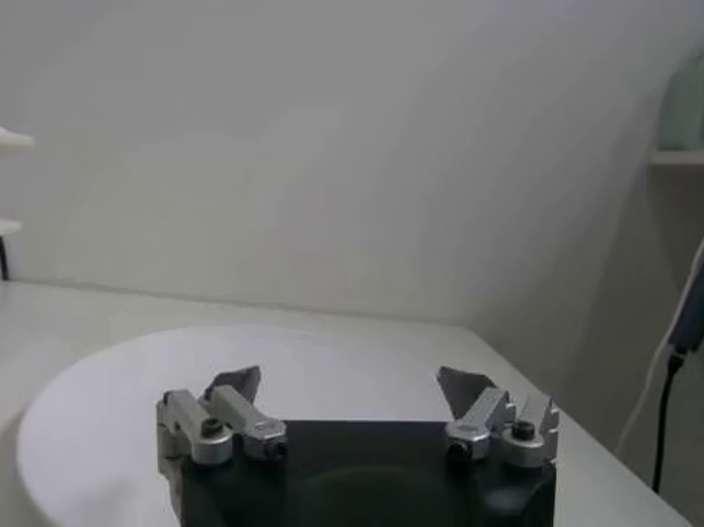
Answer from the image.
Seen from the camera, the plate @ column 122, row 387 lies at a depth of three hundred fifty-seven millimetres.
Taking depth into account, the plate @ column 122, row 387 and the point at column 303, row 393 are one hundred forty-eight millimetres apart.
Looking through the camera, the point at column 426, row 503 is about one hundred twenty-five millimetres away.
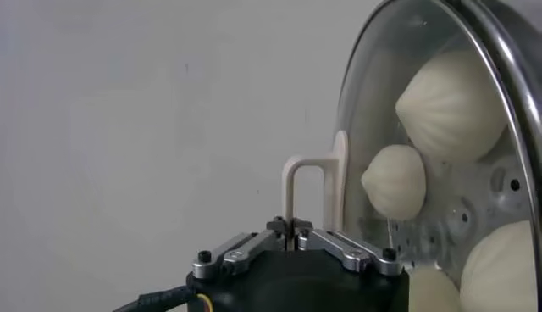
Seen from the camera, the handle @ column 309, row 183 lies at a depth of five hundred twenty millimetres.
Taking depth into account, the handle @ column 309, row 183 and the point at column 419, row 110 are three hundred forty millimetres apart.
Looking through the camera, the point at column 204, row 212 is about five hundred thirty-two millimetres away.
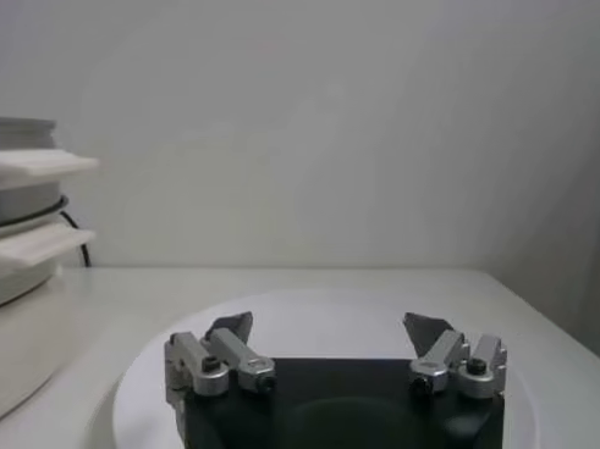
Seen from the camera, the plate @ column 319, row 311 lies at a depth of four hundred fifty-eight millimetres.
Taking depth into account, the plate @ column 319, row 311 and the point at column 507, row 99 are four hundred twenty-six millimetres apart.
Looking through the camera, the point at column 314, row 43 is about five hundred sixty-two millimetres away.
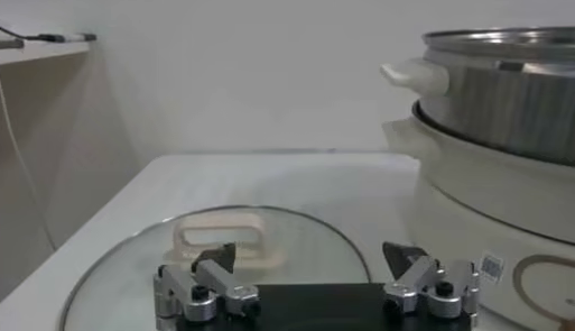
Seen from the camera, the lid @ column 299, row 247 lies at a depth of four hundred eight millimetres.
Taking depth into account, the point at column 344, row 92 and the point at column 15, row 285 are eight hundred fifty-eight millimetres apart.
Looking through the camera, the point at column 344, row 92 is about six hundred forty-two millimetres away.
